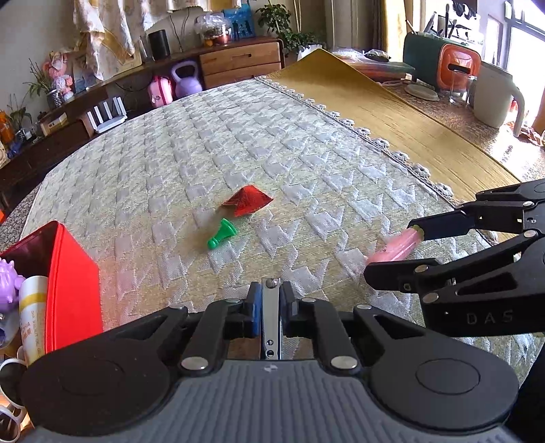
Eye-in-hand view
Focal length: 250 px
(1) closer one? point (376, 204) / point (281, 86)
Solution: Point (376, 204).
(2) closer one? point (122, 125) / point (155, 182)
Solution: Point (155, 182).
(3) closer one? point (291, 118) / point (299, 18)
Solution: Point (291, 118).
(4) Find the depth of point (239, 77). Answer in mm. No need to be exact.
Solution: 1368 millimetres.
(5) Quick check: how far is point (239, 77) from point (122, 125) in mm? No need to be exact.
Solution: 1187 millimetres.
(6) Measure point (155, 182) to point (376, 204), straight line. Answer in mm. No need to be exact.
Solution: 240 millimetres.
